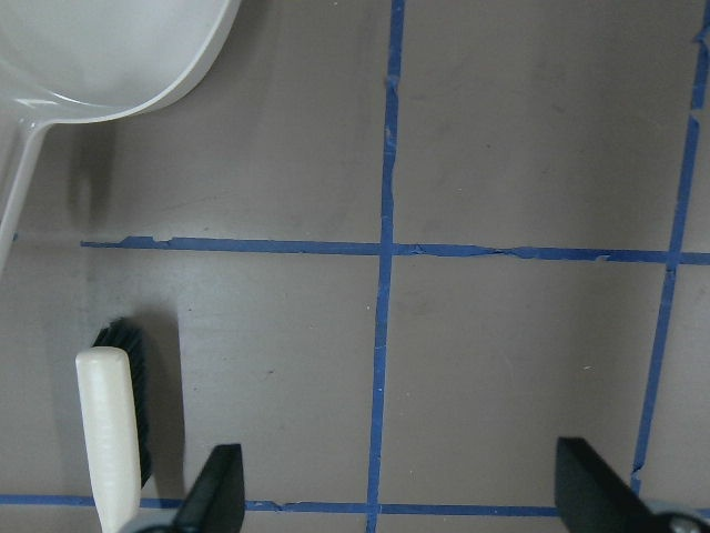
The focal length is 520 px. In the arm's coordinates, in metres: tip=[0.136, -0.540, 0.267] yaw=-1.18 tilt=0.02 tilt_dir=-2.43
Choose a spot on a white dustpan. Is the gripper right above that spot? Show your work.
White dustpan: at (80, 60)
Where the gripper would land: (370, 293)
Gap right in the picture ≈ -0.217 m
Gap up in the picture ≈ 0.188 m
Picture right, in the arm's axes = (cos(yaw), sin(yaw)) = (cos(-1.18), sin(-1.18)) = (0.381, -0.925)
Picture up, in the arm's axes = (-sin(yaw), cos(yaw)) = (0.925, 0.381)
Move = gap right * picture right + gap up * picture up = -0.217 * (0.381, -0.925) + 0.188 * (0.925, 0.381) = (0.091, 0.272) m
Target = tip + move = (0.136, -0.540) + (0.091, 0.272) = (0.227, -0.268) m
Length of the move = sqrt(0.091^2 + 0.272^2) = 0.287 m
Lined up (within 0.02 m)? 0.287 >= 0.02, so no
